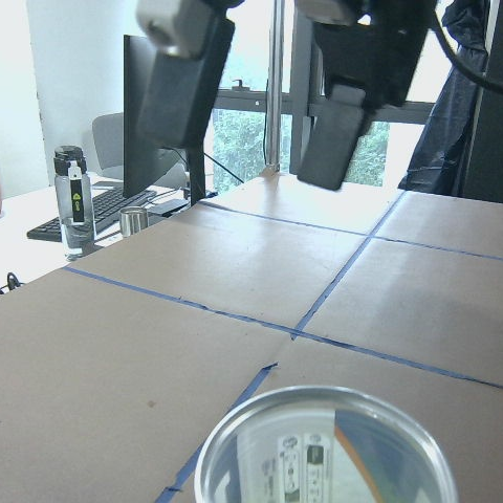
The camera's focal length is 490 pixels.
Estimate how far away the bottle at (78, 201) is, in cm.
95.0
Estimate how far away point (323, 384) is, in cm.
52.7
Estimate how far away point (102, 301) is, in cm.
67.9
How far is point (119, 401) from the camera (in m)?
0.488
